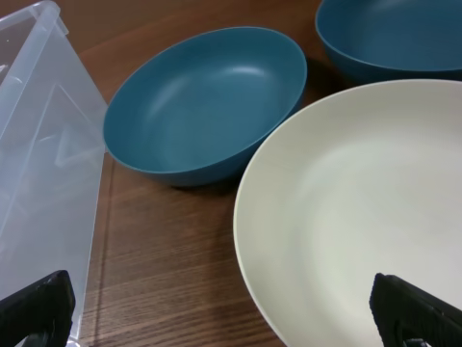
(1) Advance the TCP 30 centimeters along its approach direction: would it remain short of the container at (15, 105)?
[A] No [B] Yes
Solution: A
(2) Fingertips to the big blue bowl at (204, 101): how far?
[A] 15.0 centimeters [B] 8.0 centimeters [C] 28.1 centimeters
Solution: C
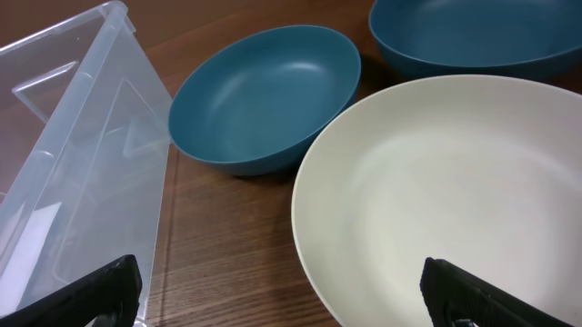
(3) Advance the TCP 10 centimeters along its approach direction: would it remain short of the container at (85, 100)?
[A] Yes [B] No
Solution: A
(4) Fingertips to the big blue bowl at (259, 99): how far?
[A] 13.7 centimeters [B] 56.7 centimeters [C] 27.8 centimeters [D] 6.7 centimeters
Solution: C
